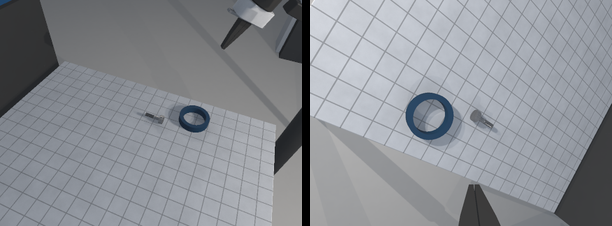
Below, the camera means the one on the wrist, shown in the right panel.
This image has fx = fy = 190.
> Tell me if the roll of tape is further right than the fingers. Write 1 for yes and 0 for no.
0
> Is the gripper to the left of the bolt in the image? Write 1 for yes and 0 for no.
1
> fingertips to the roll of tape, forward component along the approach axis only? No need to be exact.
Close to 0.26 m.
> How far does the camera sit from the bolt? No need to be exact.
It's roughly 0.43 m from the lens.
